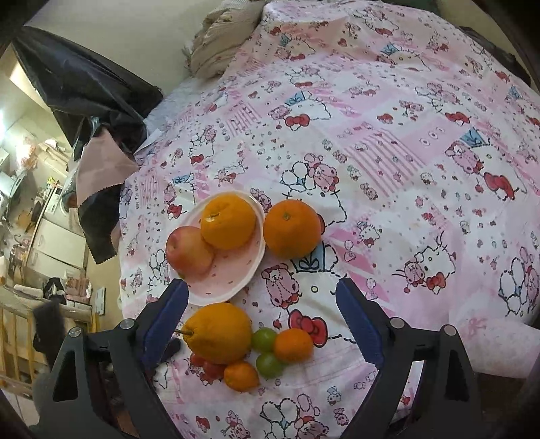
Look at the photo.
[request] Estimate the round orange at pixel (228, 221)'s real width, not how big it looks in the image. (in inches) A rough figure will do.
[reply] About 3 inches.
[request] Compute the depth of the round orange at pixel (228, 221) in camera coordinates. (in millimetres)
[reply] About 278 millimetres.
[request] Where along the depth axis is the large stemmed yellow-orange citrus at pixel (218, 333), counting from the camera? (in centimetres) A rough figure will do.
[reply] About 20 centimetres.
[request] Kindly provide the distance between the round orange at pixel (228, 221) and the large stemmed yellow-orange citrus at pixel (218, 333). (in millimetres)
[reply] About 144 millimetres.
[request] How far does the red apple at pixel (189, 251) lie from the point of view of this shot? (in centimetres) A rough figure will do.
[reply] About 29 centimetres.
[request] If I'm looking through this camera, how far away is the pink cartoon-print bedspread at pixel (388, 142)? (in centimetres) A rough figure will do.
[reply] About 25 centimetres.
